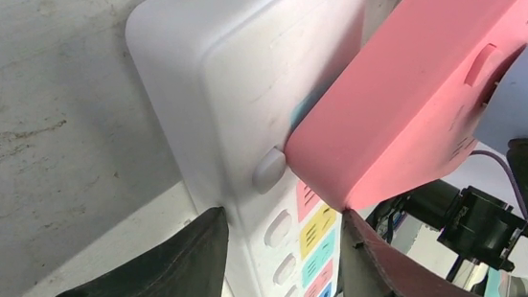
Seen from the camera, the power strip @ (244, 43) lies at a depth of 102 millimeters.
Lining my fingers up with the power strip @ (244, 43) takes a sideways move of 7 millimeters left.
